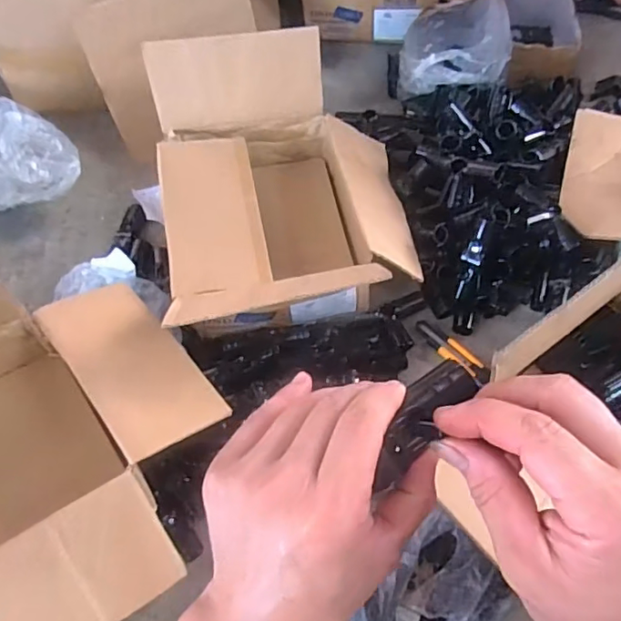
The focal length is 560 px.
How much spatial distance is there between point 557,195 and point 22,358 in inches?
33.09

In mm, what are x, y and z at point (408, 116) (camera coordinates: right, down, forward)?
(191, -376, 1099)

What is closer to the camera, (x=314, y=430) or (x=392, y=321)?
(x=314, y=430)

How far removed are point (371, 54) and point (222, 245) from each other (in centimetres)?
70.1

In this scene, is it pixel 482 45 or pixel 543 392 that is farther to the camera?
pixel 482 45

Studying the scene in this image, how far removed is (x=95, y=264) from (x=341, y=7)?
0.76 meters

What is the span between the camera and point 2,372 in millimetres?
773

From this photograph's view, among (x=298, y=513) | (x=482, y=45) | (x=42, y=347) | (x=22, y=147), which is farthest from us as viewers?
(x=482, y=45)

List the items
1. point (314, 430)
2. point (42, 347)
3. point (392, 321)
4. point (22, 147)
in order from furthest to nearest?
point (22, 147)
point (392, 321)
point (42, 347)
point (314, 430)

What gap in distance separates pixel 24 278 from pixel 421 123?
2.457ft

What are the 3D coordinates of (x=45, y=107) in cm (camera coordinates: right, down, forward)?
(-50.3, -38.5, 110.5)

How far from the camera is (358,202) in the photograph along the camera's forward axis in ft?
2.72

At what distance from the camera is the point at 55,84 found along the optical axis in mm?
1079

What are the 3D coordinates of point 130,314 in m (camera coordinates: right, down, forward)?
(-0.234, 0.006, 0.742)

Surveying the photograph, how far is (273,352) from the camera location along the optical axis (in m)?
0.80

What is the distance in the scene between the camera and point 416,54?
1.19m

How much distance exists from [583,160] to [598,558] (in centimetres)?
85.5

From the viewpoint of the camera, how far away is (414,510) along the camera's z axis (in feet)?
0.91

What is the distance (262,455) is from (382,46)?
120.6cm

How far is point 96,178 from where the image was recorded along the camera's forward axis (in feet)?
3.48

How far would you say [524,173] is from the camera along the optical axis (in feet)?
3.03

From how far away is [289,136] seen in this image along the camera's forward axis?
0.99m

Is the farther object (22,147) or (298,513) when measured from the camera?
(22,147)
